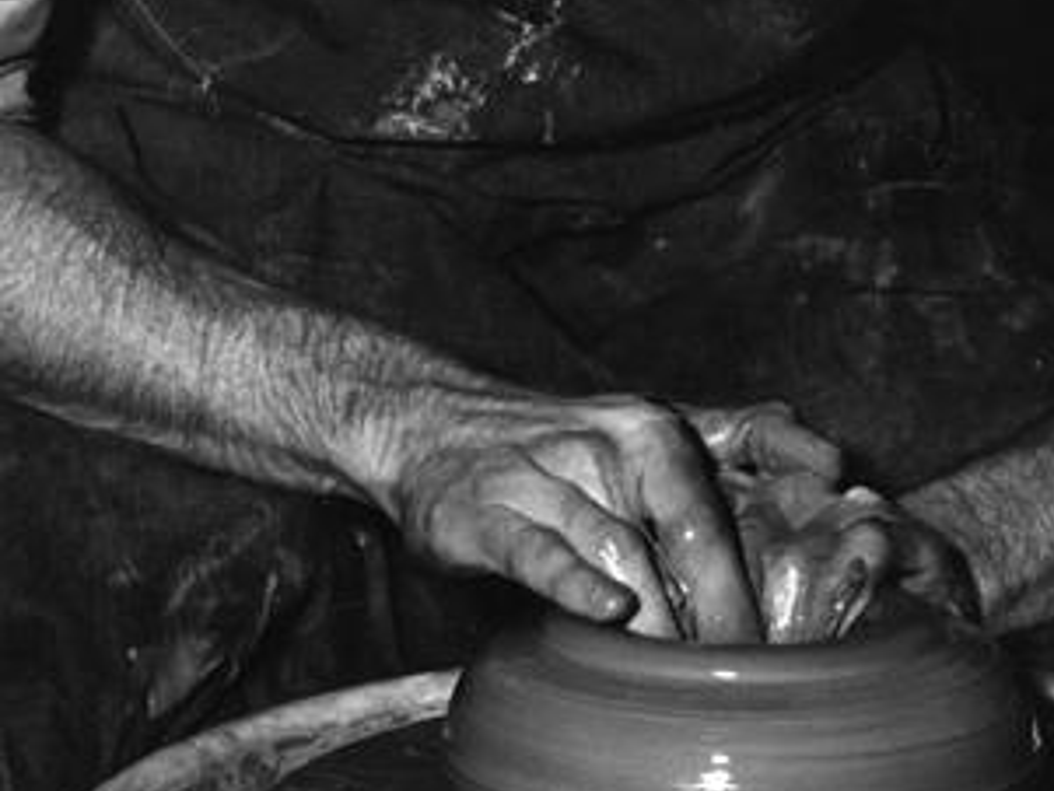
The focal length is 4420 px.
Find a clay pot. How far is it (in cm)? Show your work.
Pixel: (740, 761)
Endpoints: (453, 761), (1034, 754)
Size in pixels = √((1034 - 453)² + (761 - 754)²) = 581 px
Real size ≈ 19.7 cm
Distance from the camera = focal length · real size / size in pixels = 4420 · 19.7 / 581 = 149.9 cm
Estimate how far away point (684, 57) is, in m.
1.983
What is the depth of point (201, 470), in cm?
182.9
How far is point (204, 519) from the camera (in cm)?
179.5
